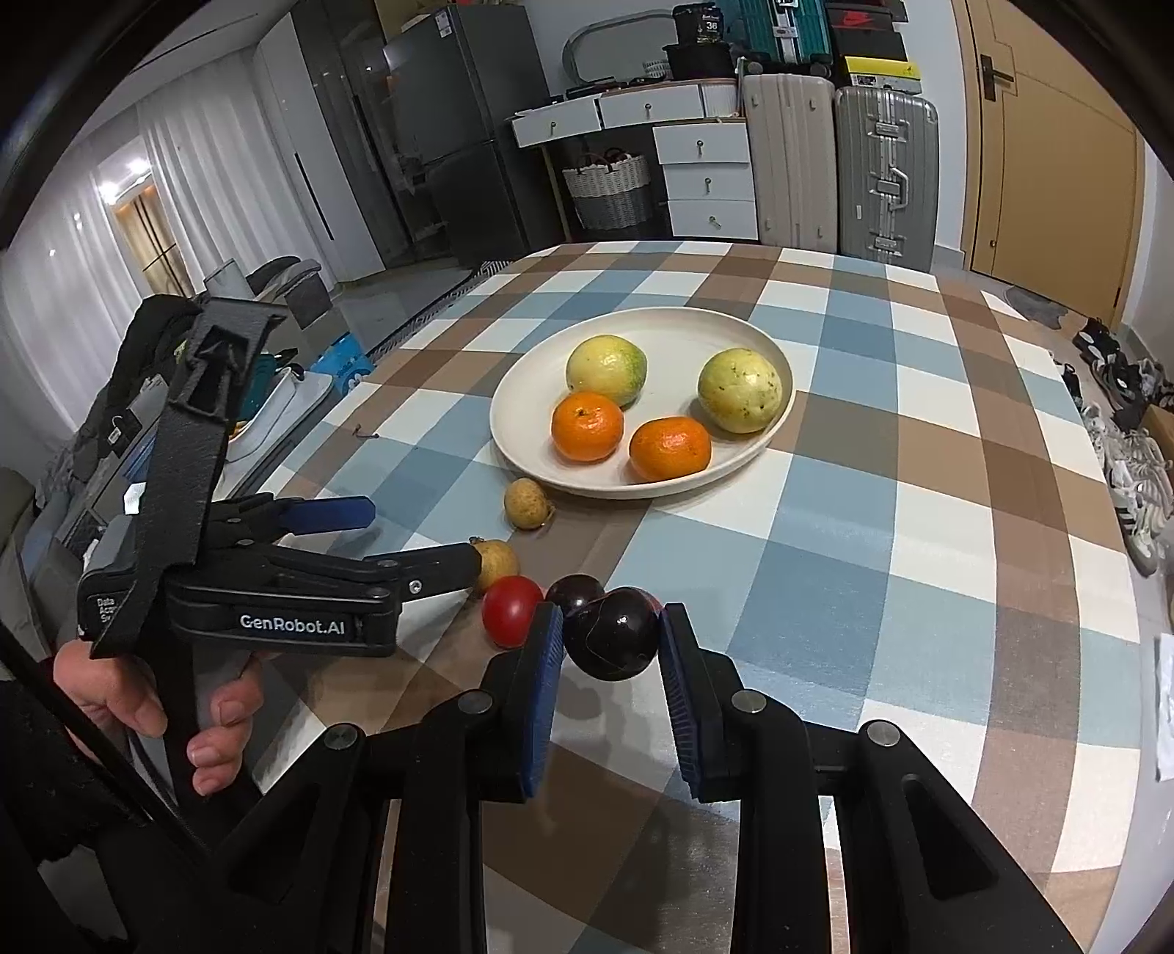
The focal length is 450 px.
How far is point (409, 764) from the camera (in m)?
0.060
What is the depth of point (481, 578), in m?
0.208
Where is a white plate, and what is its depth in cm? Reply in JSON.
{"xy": [679, 339], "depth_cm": 33.2}
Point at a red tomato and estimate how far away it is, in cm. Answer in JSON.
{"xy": [507, 607], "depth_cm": 18.7}
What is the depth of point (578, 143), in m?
1.795
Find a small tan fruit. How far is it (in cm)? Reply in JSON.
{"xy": [527, 508], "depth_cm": 23.3}
